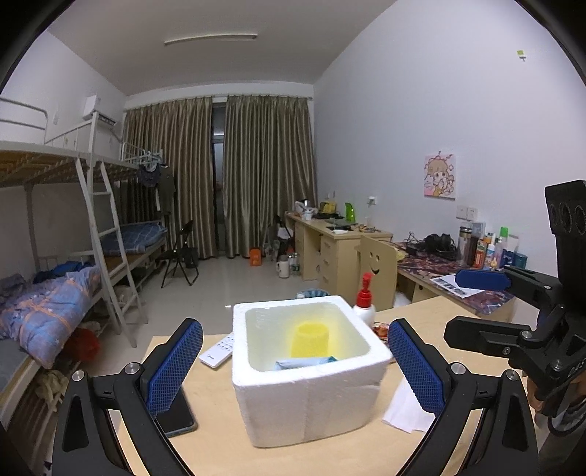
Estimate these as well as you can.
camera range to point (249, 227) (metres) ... 3.51
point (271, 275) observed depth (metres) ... 2.90
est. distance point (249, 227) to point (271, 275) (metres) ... 1.02
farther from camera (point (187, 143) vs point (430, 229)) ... point (187, 143)
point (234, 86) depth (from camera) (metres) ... 2.89
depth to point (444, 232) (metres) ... 1.28
